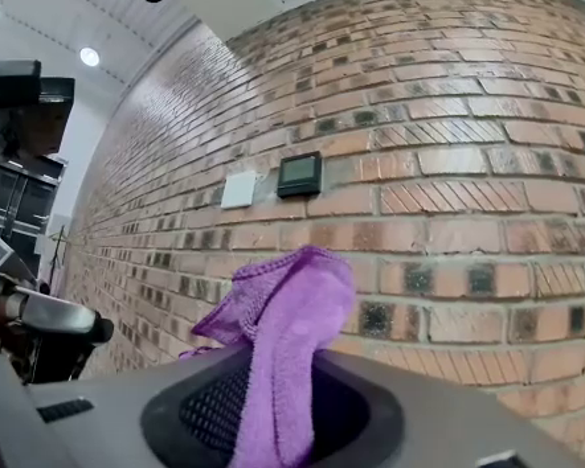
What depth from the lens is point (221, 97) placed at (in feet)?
2.163

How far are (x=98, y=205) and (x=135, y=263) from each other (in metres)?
1.360

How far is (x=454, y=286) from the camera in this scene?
0.230 metres

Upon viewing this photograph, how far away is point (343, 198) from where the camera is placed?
341 millimetres

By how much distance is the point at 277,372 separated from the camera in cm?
8.0

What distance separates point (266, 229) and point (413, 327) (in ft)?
0.997

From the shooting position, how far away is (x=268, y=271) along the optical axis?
10.1 cm

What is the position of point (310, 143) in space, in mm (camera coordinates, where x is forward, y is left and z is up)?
(407, -39, 192)

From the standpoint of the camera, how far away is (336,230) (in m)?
0.331

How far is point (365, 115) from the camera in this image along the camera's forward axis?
36.5cm

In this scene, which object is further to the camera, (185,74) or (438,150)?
(185,74)

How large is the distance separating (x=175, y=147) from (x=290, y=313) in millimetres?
894

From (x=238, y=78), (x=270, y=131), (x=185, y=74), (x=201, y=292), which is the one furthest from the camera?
(x=185, y=74)

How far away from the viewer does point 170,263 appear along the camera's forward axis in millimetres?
530

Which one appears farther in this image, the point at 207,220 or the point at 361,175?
the point at 207,220

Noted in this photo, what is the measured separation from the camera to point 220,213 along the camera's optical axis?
0.475 metres

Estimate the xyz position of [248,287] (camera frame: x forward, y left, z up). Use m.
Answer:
(0.098, 0.022, -0.027)

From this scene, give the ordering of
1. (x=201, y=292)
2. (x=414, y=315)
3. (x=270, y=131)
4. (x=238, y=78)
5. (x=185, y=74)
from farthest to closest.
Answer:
(x=185, y=74), (x=238, y=78), (x=270, y=131), (x=201, y=292), (x=414, y=315)

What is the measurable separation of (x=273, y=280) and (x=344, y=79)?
525mm

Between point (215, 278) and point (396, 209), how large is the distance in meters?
0.392

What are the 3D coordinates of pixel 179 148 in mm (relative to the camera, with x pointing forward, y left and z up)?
(701, 448, 351)

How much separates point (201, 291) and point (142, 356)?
414 mm

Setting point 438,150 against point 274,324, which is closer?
point 274,324
